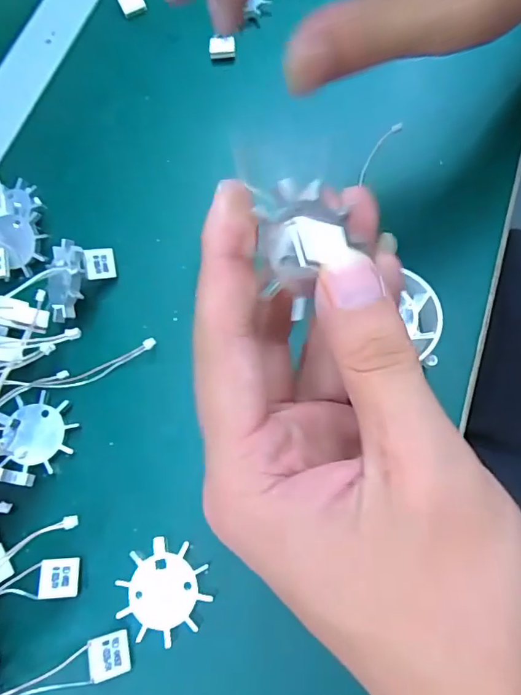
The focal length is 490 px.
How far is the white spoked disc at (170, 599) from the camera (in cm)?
21.0
